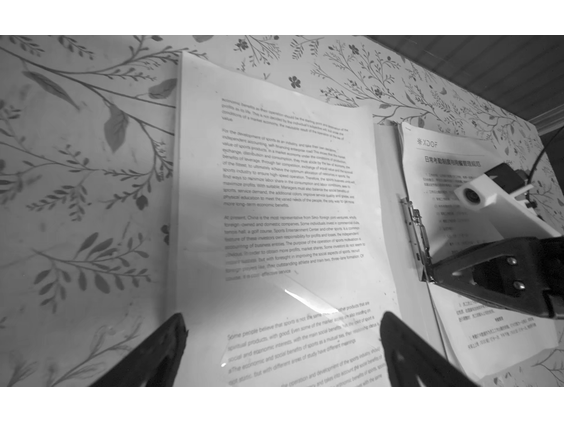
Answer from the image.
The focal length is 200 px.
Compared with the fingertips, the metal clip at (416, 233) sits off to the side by 164 millimeters to the right.
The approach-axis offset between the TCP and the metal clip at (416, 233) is 139 millimeters.
